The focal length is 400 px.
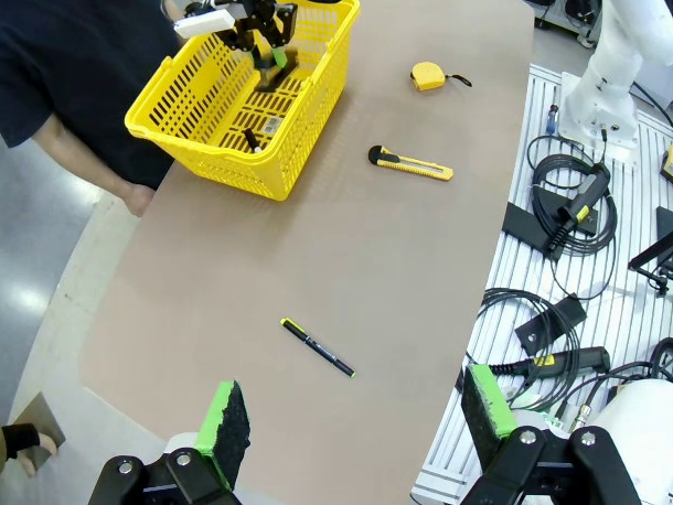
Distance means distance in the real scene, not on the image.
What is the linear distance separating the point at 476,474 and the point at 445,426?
0.111 metres

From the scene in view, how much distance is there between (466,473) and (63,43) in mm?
1040

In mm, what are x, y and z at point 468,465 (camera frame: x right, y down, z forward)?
(236, 378, 614)

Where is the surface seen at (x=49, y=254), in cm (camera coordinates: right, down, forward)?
(-149.9, 0.3, 170.9)

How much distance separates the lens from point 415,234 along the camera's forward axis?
0.616 meters

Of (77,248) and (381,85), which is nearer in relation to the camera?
(381,85)

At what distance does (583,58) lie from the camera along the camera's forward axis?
1847 millimetres

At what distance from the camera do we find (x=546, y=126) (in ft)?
2.745

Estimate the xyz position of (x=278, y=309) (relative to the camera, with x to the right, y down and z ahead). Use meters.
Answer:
(-0.087, 0.086, 0.594)

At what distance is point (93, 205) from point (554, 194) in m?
1.992

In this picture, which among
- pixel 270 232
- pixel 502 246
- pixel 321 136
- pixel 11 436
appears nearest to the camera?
pixel 270 232

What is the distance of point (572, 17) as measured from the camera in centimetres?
179.0

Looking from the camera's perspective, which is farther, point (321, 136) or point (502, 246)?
point (502, 246)

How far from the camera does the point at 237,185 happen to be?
62.6cm

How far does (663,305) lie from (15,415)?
8.393 ft

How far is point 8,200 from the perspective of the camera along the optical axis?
191.0 cm

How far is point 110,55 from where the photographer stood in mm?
598

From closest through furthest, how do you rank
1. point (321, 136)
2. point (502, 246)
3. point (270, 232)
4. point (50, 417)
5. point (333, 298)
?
point (333, 298) → point (270, 232) → point (321, 136) → point (502, 246) → point (50, 417)

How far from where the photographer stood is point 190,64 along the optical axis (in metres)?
0.588

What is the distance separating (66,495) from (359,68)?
2020 millimetres

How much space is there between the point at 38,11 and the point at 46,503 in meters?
2.010

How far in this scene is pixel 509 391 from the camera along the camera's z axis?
2.096 ft
